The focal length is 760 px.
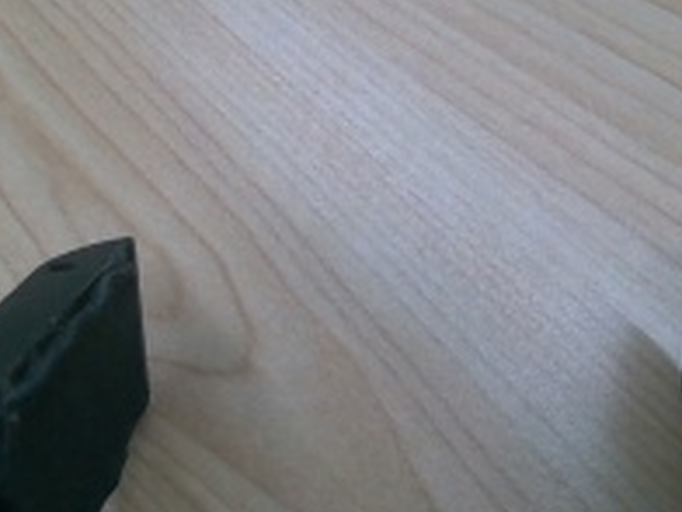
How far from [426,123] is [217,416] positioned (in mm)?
57

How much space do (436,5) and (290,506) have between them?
0.296ft

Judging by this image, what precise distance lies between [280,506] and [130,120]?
0.067 meters

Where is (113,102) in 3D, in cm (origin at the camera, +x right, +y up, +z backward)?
(-3.8, 2.6, -12.7)

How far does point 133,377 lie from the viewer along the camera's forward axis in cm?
9.5

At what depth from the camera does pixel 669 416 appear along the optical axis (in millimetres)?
102

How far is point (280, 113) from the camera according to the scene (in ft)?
0.413

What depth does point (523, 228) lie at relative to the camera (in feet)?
0.379

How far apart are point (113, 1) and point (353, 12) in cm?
4.4

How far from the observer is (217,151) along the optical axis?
122mm

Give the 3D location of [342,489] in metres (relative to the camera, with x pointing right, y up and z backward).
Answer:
(0.000, -0.030, -0.099)

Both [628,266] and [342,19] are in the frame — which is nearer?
[628,266]

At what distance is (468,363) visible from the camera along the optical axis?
106mm

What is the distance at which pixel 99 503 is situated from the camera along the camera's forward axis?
0.077 m

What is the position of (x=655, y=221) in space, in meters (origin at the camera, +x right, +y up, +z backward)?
(0.049, 0.005, -0.116)

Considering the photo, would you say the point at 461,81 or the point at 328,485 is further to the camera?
the point at 461,81

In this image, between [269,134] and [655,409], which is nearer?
[655,409]

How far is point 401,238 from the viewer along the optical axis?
115 mm

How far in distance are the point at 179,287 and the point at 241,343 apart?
13mm

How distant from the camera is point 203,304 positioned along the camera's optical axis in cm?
11.1

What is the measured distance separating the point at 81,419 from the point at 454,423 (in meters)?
0.050
